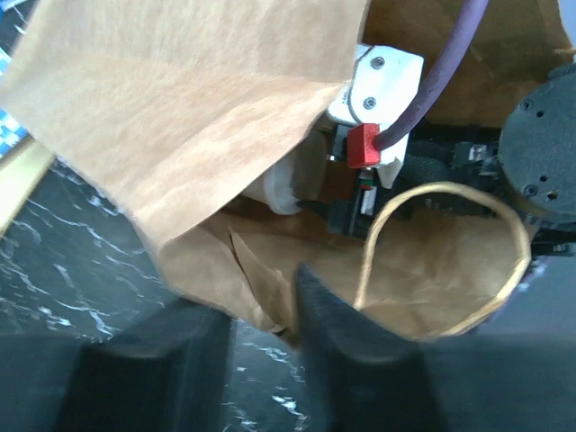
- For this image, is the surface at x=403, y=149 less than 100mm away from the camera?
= no
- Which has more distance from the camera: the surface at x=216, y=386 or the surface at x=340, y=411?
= surface at x=216, y=386
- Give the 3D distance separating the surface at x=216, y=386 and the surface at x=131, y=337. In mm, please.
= 40
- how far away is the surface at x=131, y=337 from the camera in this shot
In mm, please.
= 76
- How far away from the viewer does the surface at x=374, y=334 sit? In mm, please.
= 77
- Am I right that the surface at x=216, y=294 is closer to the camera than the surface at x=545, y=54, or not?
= yes
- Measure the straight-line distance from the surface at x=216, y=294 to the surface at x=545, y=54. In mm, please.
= 193
